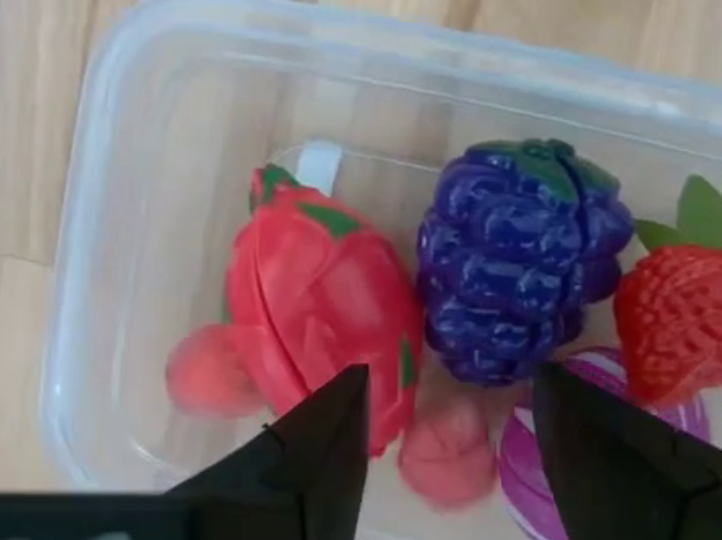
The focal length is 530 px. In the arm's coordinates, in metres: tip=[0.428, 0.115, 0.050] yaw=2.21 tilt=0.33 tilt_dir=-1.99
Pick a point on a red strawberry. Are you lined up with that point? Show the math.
Red strawberry: at (698, 317)
Spot straight below the gripper: (457, 364)
Offset right in the image: about 0.047 m
Offset up in the image: about 0.015 m
Image right, in the arm's axes = (cos(yaw), sin(yaw)) = (cos(2.21), sin(2.21)) = (-0.597, 0.803)
Image up, in the arm's axes = (-sin(yaw), cos(yaw)) = (-0.803, -0.597)
Move = offset right * image right + offset up * image up = 0.047 * (-0.597, 0.803) + 0.015 * (-0.803, -0.597) = (-0.040, 0.029) m
Goal = tip + move = (0.428, 0.115) + (-0.040, 0.029) = (0.388, 0.144) m
Length of the move = sqrt((-0.040)^2 + 0.029^2) = 0.049 m
Lined up (within 0.02 m)? 0.049 >= 0.02, so no
